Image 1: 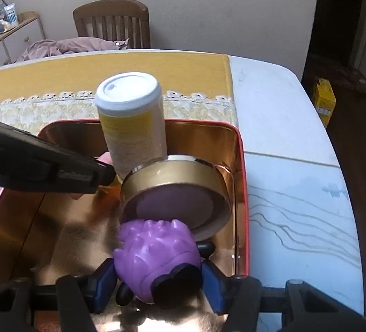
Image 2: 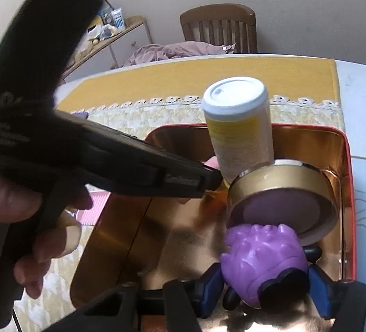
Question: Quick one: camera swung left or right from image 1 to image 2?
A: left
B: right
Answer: A

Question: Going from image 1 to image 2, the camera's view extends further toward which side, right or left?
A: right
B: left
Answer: B

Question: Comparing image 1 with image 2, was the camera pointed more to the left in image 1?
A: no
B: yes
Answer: A

